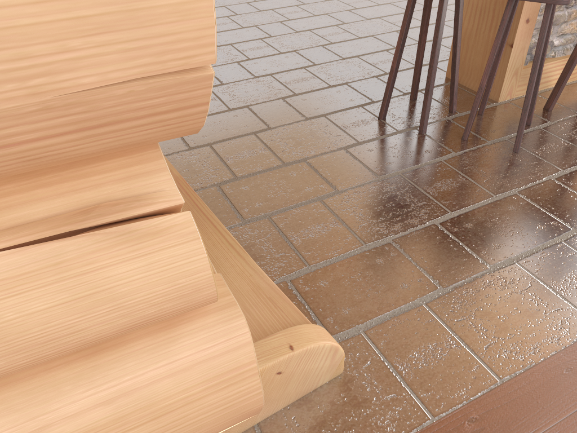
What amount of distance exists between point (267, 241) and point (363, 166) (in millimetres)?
836

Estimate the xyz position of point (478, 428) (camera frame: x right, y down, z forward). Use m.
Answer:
(0.61, 0.68, 1.60)

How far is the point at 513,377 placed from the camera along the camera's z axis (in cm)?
175

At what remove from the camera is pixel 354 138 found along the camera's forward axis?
10.2 ft

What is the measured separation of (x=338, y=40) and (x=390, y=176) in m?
2.29

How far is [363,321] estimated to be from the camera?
1954 mm

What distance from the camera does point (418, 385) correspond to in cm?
173

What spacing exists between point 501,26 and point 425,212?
44.9 inches

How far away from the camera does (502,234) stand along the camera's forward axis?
236 centimetres

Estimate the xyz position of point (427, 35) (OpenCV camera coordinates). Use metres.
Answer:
(1.30, -1.69, 4.67)

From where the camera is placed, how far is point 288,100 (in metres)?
3.57

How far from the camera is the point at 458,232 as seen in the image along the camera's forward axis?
7.81 feet

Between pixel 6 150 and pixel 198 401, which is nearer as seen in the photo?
pixel 6 150

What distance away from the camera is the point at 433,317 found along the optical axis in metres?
1.97

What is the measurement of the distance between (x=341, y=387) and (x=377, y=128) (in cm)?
192

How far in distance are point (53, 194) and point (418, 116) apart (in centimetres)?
300

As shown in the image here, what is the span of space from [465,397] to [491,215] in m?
1.08

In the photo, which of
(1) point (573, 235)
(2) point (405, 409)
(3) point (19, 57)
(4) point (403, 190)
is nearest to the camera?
(3) point (19, 57)

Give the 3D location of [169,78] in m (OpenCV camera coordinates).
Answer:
(-0.13, -0.15, 0.53)

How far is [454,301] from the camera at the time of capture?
6.66 ft

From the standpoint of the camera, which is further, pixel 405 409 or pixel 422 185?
pixel 422 185

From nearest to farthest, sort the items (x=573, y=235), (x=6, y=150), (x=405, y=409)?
(x=6, y=150) → (x=405, y=409) → (x=573, y=235)

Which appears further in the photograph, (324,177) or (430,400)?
(324,177)
